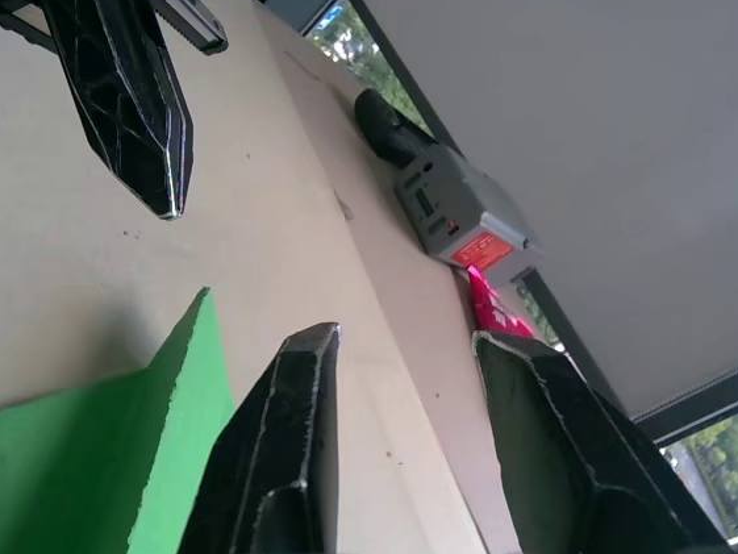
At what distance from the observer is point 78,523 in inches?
5.07

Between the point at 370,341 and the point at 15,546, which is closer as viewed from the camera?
the point at 15,546

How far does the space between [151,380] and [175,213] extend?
2.22 inches

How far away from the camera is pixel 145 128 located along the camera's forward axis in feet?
0.447

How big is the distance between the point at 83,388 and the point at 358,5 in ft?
3.175

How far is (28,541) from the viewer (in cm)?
12.2

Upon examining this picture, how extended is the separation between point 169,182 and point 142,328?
75 millimetres

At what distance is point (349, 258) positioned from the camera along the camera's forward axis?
34.3cm

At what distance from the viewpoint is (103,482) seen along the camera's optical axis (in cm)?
14.0

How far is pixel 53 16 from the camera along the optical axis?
13.5 centimetres

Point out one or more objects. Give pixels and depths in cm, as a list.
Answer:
- green paper (88,482): 13.8 cm

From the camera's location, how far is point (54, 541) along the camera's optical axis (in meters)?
0.124

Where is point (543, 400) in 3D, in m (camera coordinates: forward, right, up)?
(0.071, 0.024, -0.017)

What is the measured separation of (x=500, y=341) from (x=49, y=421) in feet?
0.416

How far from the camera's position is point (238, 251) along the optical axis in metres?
0.261

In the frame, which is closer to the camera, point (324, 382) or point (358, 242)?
point (324, 382)

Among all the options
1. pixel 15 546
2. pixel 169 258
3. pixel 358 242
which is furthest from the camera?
pixel 358 242

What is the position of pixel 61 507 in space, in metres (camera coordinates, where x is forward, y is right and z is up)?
(0.129, -0.078, -0.058)
